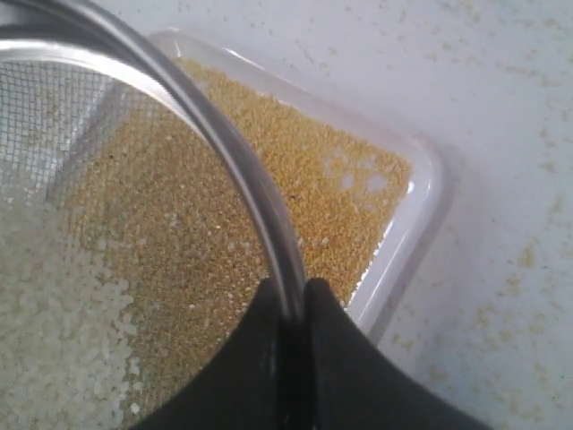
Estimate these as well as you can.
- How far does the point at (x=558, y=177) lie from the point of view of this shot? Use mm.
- 206 millimeters
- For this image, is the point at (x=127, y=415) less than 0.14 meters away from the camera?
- no
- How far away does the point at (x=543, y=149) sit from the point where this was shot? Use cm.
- 20.9 centimeters
